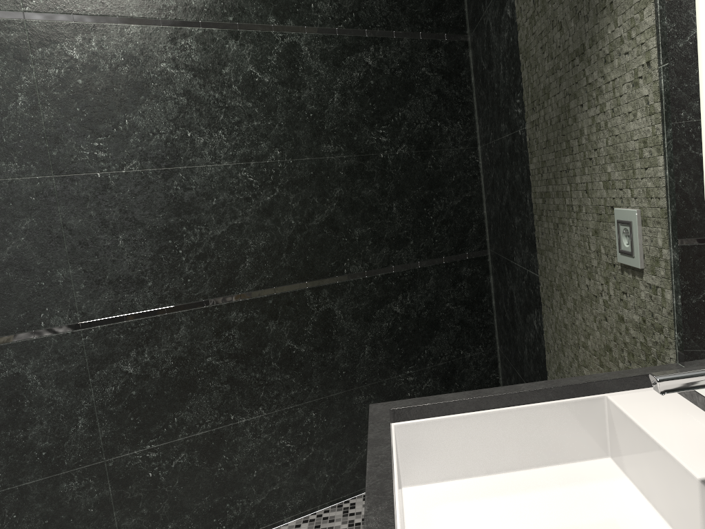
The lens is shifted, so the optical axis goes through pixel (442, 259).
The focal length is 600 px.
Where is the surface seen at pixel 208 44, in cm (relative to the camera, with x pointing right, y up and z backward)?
(-95, 88, -246)

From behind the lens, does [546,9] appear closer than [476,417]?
No

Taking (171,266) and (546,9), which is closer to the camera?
(546,9)

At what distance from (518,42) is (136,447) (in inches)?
84.2

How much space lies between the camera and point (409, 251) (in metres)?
3.01

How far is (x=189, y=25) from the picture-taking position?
2412mm

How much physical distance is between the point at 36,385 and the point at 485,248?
209 centimetres

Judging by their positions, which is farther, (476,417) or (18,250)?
(18,250)

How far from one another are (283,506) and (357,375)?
664 mm

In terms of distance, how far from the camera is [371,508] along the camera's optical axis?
30.3 inches

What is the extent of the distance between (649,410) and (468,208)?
2212 millimetres

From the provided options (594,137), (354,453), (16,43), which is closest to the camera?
(594,137)

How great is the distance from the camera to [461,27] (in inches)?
122

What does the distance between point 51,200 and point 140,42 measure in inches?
27.1

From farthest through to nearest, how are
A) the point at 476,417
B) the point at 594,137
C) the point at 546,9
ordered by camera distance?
the point at 546,9
the point at 594,137
the point at 476,417

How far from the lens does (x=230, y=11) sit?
8.18 feet

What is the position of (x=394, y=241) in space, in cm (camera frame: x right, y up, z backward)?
(-24, 9, -296)

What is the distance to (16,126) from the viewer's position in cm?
213

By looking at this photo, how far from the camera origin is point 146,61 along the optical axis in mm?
2338

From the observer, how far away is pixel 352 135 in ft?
9.23

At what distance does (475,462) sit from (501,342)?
2.11 meters

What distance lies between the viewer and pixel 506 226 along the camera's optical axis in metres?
2.75

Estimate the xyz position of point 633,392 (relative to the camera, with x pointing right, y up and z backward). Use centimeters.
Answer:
(36, -25, -114)
